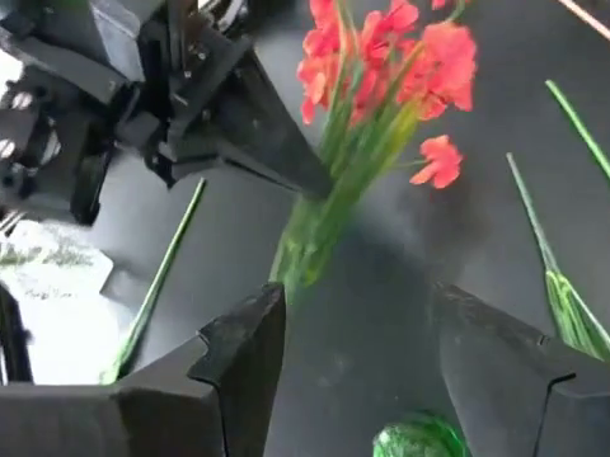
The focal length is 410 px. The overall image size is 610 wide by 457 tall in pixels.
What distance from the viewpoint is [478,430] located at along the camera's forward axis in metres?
0.079

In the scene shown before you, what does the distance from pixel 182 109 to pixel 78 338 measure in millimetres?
427

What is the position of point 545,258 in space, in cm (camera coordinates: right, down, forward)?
(18.0, 2.2, 29.7)

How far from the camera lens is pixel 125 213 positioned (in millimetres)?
512

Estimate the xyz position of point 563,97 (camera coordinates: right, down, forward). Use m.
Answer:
(0.208, -0.106, 0.319)

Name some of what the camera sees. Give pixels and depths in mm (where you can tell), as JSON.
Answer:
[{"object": "blossoms", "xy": [393, 64]}, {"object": "stems", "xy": [329, 210], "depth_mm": 220}, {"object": "green vase", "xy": [418, 437], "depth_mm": 267}]

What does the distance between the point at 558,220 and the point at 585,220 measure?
17mm

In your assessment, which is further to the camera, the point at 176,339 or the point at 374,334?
the point at 176,339

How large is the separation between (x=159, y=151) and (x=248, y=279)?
8.91 inches

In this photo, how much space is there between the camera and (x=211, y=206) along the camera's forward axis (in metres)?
0.453

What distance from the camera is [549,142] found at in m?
0.316

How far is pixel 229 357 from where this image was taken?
66mm

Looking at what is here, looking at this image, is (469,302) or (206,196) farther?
(206,196)

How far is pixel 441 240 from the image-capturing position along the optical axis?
1.102ft

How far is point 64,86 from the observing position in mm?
173

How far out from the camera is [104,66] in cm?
16.8

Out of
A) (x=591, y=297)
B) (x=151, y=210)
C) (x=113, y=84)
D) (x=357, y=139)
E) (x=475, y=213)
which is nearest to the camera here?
(x=113, y=84)

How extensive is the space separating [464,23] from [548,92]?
104mm
